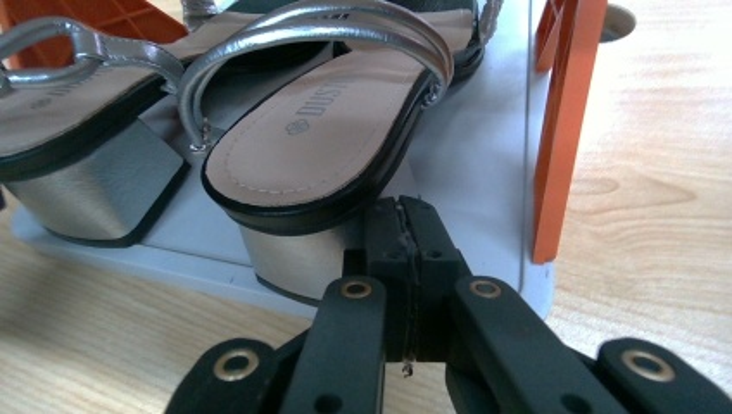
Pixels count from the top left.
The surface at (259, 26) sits 9.3 centimetres from the camera.
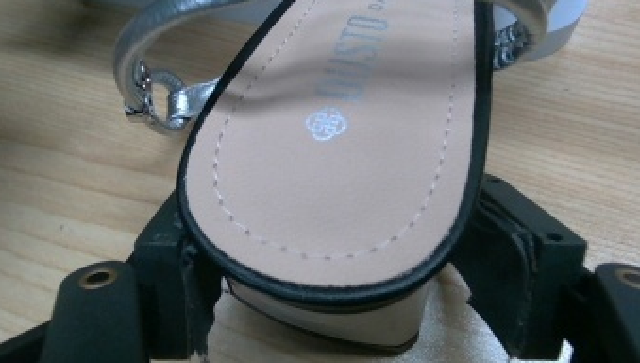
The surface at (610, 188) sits 12.2 centimetres from the camera.
